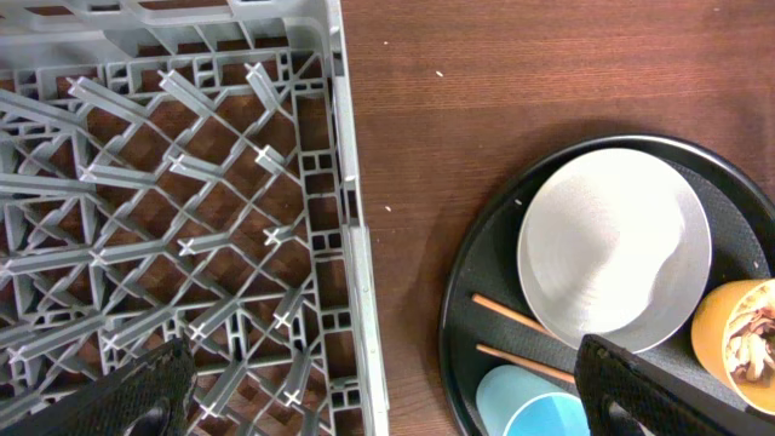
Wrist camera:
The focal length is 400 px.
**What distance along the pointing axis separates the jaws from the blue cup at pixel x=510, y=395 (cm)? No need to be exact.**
14 centimetres.

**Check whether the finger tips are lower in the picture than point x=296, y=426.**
No.

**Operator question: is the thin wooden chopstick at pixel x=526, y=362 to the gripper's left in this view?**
No.

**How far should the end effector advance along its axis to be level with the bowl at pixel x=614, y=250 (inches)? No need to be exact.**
10 inches.

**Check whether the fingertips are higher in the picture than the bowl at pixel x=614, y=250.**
No.

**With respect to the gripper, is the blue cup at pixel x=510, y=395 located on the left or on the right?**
Right.

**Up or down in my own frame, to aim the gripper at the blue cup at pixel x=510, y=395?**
Down.

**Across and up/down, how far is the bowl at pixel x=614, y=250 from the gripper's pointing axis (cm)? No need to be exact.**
Right 21 centimetres, down 12 centimetres.

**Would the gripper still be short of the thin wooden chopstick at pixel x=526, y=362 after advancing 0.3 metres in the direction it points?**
No.

